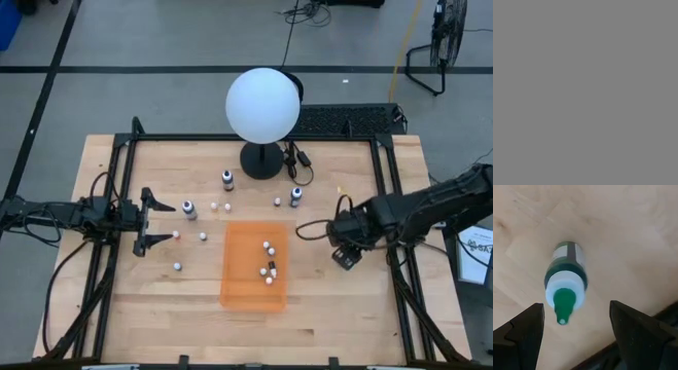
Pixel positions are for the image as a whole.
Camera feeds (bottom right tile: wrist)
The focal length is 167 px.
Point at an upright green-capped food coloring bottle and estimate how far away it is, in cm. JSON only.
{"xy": [565, 278], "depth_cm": 12.9}
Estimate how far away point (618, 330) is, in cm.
9.3
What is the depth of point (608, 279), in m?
0.22
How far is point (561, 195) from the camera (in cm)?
17.6
